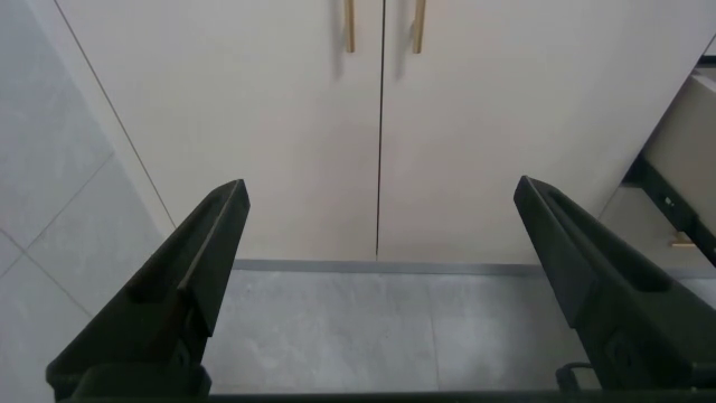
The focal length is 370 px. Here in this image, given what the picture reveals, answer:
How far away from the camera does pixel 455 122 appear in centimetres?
52.5

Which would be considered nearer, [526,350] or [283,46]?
[283,46]

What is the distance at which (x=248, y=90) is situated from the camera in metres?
0.504

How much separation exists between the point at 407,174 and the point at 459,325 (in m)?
0.383

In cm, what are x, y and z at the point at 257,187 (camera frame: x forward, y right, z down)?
(62.9, -16.9, -3.2)

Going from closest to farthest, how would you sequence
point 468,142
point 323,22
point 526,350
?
point 323,22 < point 468,142 < point 526,350

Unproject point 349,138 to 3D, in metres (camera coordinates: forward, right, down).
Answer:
(0.552, -0.010, -0.102)

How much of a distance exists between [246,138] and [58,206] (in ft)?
0.877

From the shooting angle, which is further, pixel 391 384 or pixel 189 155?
pixel 391 384

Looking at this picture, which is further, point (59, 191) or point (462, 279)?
point (462, 279)

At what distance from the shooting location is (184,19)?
0.441m

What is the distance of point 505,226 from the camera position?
673 millimetres

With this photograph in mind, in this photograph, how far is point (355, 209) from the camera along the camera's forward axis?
661mm

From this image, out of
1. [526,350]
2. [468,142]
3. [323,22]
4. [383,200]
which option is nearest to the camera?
[323,22]

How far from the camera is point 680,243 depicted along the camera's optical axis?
661mm

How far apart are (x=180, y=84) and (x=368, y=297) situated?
56.1cm

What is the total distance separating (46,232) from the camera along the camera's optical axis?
1.558 ft

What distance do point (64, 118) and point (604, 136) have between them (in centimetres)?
76.1

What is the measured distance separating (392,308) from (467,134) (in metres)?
0.432

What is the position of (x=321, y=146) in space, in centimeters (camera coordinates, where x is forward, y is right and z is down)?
(56.4, -5.3, -9.2)

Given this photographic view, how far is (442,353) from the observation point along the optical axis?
0.741m

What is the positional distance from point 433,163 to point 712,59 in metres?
0.369

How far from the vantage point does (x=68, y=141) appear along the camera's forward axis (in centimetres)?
50.3
